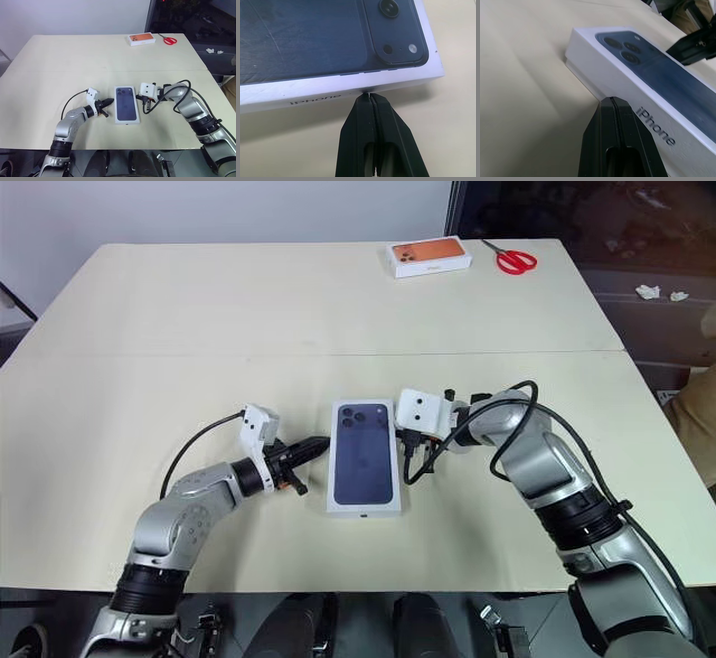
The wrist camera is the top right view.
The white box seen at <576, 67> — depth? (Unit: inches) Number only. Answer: 4.9
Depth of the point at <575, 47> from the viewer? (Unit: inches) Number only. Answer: 4.5
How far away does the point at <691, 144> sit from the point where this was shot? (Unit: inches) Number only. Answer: 3.1
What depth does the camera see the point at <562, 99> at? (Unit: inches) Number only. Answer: 4.3
